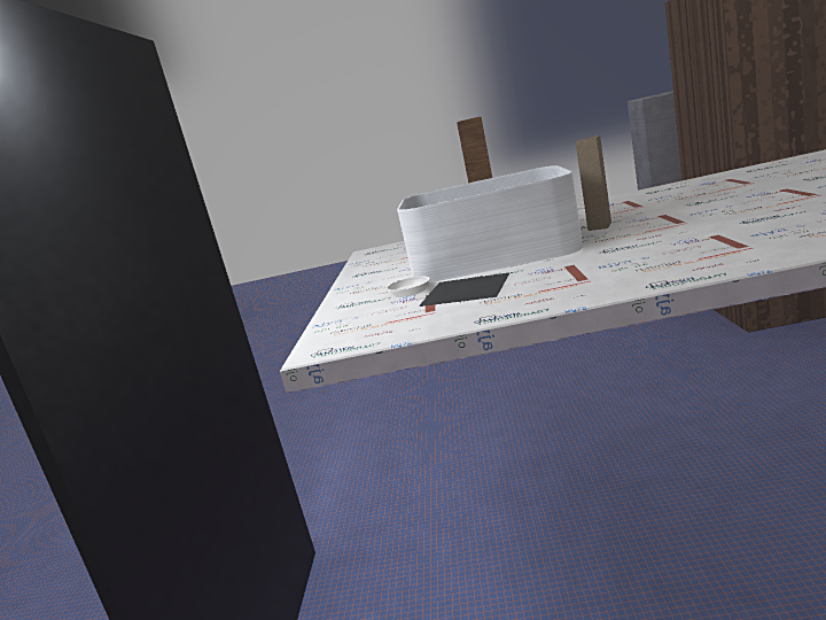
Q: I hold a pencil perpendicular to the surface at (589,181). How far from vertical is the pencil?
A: 90°
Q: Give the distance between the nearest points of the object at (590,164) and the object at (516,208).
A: 1 inch
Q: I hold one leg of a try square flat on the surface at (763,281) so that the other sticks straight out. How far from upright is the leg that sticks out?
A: 90°
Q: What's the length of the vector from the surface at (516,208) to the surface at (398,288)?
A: 8 inches
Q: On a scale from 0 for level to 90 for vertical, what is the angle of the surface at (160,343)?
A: 90°
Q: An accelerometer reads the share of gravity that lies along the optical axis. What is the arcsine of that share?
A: 16°
